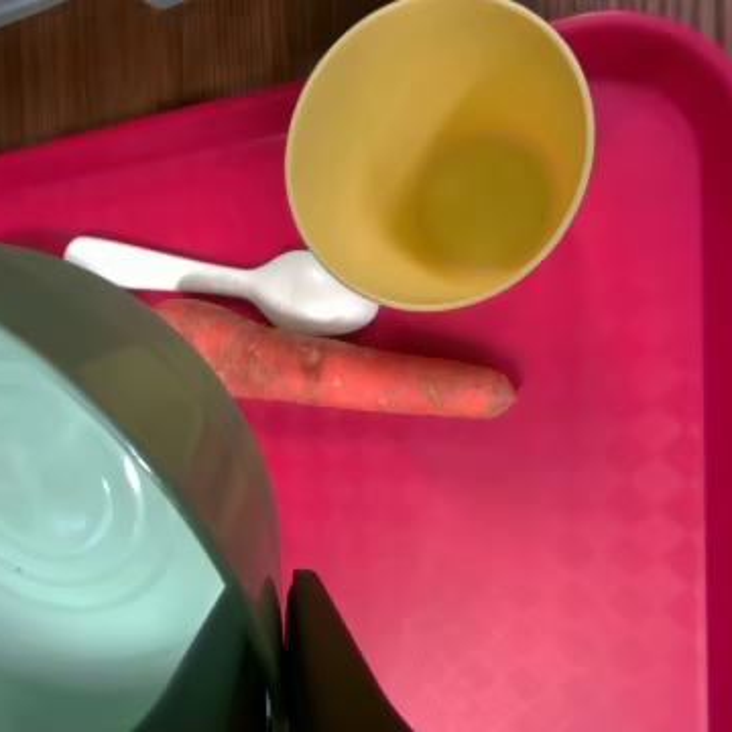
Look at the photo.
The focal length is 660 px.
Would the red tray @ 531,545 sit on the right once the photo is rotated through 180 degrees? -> No.
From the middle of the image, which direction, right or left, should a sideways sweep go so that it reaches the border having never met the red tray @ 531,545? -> Left.
